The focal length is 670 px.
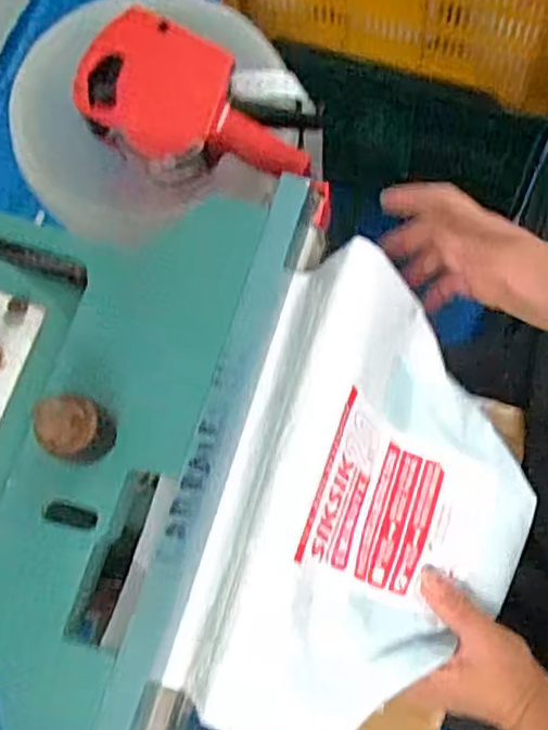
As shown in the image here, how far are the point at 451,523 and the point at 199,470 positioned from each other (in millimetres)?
147

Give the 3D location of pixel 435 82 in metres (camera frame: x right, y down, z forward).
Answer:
(0.230, -0.371, 0.944)

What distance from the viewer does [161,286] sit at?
400 millimetres

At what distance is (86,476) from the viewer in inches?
14.19

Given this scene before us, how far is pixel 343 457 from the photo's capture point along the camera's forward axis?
347 millimetres

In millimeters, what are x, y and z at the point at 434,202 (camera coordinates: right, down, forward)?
(111, -103, 451)

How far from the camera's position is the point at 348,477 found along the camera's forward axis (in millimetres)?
350

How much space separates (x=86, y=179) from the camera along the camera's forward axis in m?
0.654

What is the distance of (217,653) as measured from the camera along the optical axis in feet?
0.990

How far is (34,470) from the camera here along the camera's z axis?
0.366 m

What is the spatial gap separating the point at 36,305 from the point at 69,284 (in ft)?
0.086

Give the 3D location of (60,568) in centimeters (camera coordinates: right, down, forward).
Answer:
(-10.3, 10.6, 34.4)

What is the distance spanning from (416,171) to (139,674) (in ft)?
3.022

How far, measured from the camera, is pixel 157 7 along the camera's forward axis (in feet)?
2.335

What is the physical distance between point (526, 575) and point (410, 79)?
29.24 inches

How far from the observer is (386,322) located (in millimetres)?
387
